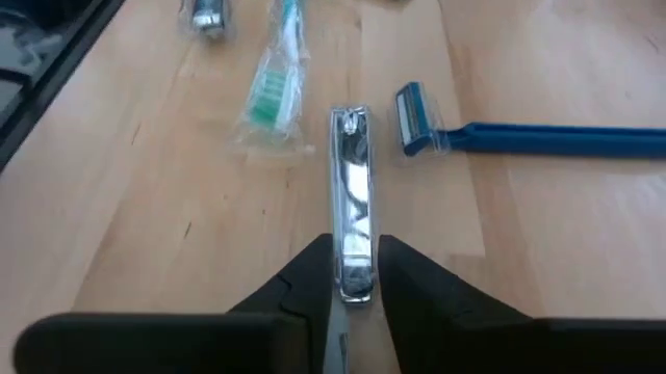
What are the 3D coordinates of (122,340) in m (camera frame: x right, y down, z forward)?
(-0.021, 0.015, 0.034)

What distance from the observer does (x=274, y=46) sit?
179 millimetres

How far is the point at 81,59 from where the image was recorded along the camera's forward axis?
7.11 inches

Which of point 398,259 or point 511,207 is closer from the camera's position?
point 398,259

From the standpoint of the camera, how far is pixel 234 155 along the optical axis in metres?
0.142

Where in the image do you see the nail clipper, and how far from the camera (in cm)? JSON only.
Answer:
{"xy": [351, 212], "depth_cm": 11.7}

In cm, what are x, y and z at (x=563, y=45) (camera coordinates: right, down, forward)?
(12.4, -7.6, 17.7)

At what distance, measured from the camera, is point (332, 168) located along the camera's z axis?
5.21 inches

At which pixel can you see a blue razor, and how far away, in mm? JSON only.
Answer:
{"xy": [520, 137], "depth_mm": 135}

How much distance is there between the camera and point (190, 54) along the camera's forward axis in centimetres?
18.0

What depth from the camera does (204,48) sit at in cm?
18.2

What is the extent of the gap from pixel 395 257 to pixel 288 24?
5.81 inches

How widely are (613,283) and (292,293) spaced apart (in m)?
0.110

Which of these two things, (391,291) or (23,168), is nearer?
(391,291)

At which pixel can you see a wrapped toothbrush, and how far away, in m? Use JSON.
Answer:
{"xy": [273, 95], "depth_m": 0.144}

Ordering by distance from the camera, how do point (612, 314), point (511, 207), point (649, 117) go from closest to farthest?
point (612, 314) < point (511, 207) < point (649, 117)

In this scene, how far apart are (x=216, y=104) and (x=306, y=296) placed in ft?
0.398

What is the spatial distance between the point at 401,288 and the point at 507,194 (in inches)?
2.93

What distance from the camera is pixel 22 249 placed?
12.1 cm

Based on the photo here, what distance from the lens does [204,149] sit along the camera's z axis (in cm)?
14.5
